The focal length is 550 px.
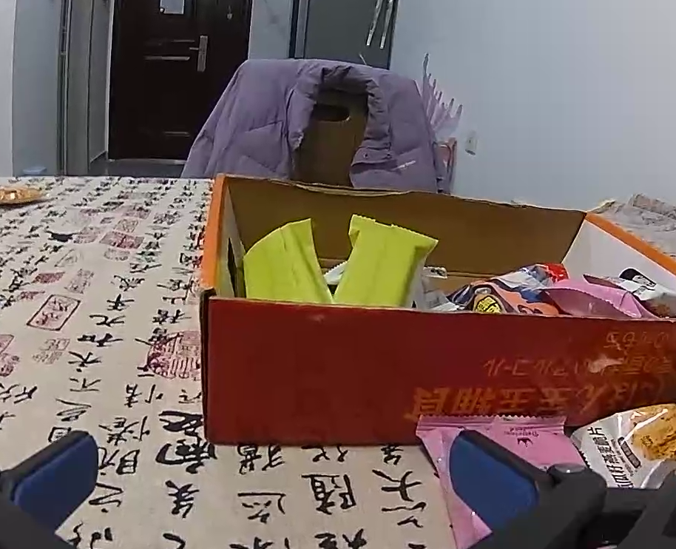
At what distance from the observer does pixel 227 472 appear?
8.29 inches

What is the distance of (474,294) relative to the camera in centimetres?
34.2

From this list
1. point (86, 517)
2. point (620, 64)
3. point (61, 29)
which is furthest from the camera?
point (61, 29)

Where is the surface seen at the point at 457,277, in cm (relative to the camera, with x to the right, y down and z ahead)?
(10.2, 0.2, 46.3)

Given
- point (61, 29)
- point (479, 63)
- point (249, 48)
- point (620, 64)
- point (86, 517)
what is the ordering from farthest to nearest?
point (249, 48) → point (61, 29) → point (479, 63) → point (620, 64) → point (86, 517)

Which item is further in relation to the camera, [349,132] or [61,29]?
[61,29]

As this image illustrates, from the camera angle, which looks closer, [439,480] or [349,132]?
[439,480]

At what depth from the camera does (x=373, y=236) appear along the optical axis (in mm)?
325

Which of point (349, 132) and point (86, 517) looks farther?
point (349, 132)

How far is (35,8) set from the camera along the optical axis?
237.9cm

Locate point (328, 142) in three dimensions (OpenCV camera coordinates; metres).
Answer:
(-0.018, -0.307, 1.265)

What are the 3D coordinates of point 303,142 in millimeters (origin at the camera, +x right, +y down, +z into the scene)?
(-77, -308, 1266)

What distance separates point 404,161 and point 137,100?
3775 mm

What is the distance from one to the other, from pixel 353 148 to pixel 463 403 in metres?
1.093

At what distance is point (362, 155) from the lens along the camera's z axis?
49.71 inches

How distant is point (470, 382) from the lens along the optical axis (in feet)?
0.762

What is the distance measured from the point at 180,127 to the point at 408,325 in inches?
184.48

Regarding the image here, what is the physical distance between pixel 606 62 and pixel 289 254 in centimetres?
130.1

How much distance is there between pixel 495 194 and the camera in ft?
6.039

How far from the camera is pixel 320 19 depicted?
9.494ft

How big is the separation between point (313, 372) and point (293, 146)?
1.053m

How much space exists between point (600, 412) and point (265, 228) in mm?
275

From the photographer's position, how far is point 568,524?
0.246ft
